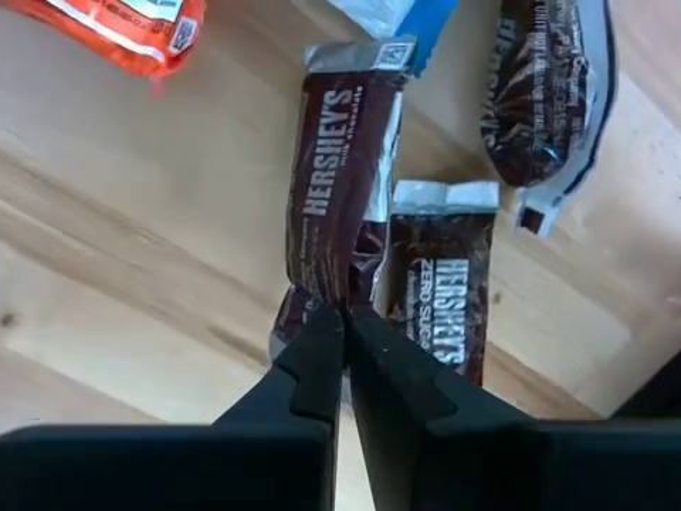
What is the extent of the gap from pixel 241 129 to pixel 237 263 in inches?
1.54

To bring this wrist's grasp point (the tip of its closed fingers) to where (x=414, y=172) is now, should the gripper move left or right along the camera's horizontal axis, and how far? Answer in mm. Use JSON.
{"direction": "right", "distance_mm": 19}

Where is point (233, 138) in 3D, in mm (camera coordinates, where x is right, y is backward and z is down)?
(-29, -124, -32)

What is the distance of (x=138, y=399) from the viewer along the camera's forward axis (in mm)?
149

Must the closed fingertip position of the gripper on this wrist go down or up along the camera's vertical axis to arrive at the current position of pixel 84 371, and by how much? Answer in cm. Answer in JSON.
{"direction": "down", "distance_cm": 1.9}

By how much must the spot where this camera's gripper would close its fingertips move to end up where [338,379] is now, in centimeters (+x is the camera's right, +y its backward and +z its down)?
(-0.3, 3.7, 0.2)

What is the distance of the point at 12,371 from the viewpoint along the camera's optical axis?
138 millimetres

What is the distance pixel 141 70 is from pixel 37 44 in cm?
3.2

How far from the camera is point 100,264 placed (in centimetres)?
13.0

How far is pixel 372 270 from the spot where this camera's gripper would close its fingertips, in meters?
0.015

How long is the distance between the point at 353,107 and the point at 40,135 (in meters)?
0.082

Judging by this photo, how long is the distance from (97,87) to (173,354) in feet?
0.268

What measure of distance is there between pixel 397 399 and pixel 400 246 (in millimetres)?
74

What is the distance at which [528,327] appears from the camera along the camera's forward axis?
0.166 m

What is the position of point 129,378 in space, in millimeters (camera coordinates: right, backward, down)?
(-69, -146, 40)

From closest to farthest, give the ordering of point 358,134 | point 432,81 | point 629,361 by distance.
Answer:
point 358,134
point 432,81
point 629,361

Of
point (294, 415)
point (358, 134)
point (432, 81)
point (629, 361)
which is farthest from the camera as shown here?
point (629, 361)

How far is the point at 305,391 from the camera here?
67 millimetres

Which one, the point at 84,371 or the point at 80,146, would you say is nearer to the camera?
the point at 80,146

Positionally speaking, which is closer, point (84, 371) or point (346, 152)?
point (346, 152)

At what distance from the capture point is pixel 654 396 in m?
0.183

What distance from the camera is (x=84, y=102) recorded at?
0.374 ft

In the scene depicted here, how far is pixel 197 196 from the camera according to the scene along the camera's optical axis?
0.128 meters

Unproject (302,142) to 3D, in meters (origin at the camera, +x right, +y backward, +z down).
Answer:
(-0.009, -0.114, -0.028)

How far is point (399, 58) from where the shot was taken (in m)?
0.106

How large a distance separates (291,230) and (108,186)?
53mm

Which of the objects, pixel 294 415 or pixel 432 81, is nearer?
pixel 294 415
